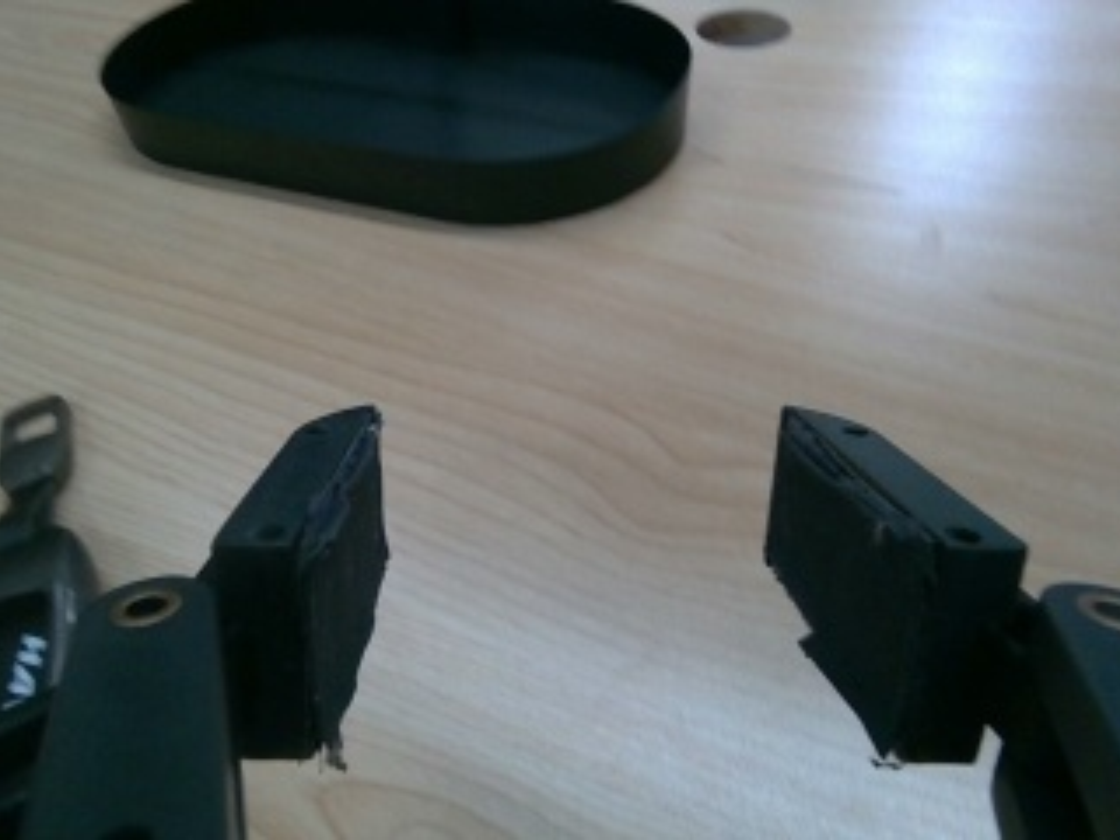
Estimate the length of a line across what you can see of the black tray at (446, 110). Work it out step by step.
Physical span ≈ 25.3 cm
Opposite edges: (120, 112), (684, 112)
Apparent span = 684 - 120 = 564 px
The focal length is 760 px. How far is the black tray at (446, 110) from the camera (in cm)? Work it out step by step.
Depth = focal length × physical span / apparent span = 760 × 25.3 / 564 = 34.1 cm
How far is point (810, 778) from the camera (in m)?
0.165
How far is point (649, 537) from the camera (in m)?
0.207
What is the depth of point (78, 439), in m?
0.249
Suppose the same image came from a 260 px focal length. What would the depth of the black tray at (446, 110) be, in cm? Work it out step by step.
Depth = focal length × physical span / apparent span = 260 × 25.3 / 564 = 11.7 cm
